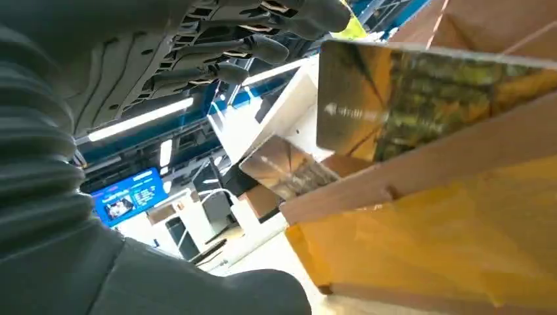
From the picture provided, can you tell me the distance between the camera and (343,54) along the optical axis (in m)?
0.082

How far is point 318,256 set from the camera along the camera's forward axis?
19.4cm

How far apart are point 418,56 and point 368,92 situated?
0.061 feet

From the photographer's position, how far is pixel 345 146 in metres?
0.116

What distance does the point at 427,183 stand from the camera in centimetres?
10.4

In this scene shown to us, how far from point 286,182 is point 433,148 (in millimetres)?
95

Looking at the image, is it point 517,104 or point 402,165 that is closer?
point 517,104

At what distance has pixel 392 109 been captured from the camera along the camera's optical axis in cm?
9.2

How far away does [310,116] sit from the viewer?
848 mm

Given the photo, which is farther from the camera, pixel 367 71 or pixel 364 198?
pixel 364 198

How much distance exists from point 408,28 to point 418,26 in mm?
11

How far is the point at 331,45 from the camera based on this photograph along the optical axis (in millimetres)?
81

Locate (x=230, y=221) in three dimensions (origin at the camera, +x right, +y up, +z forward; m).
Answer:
(-0.277, -0.299, 1.439)

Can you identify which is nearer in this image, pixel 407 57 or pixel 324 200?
pixel 407 57

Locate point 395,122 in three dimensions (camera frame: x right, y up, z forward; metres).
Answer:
(0.037, 0.014, 0.096)

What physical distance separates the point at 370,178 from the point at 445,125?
0.041 m

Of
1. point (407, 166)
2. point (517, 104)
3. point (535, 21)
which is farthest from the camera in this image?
point (535, 21)

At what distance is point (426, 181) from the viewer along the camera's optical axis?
0.340 ft

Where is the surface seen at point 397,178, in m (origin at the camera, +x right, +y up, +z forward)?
(0.044, -0.006, 0.112)

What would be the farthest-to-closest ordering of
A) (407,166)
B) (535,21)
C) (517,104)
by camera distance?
(535,21)
(407,166)
(517,104)

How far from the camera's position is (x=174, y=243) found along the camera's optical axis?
3.838 ft

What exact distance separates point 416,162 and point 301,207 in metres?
0.089

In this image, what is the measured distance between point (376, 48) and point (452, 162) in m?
0.046
